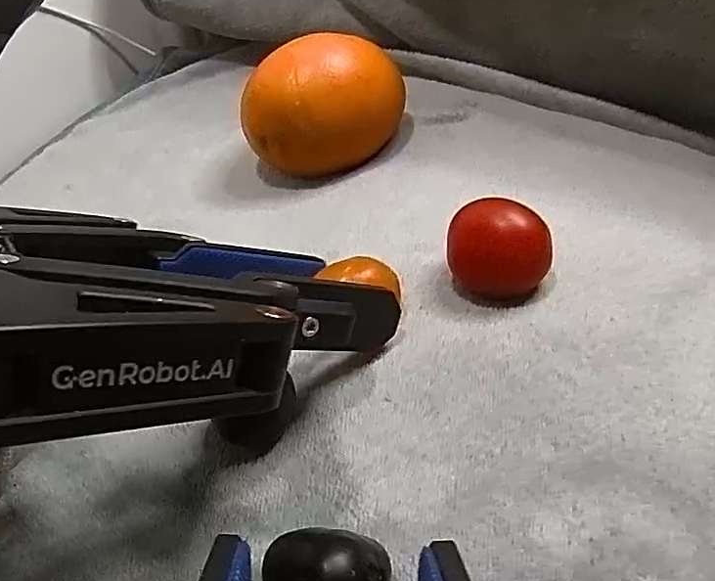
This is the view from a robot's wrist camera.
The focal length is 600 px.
At what distance from the camera does the spot at pixel (634, 559) appear?
=> around 115 mm
For the spot at pixel (358, 252) and the spot at pixel (387, 345), how much farther from the camera is the first?
=> around 37 mm
what depth is the spot at pixel (705, 66) at
=> around 218 mm
Which one is more distant from the lens: the spot at pixel (319, 354) or the spot at pixel (457, 67)?
=> the spot at pixel (457, 67)
how far away is the spot at pixel (109, 174) from the camera in this shot
=> around 314 mm
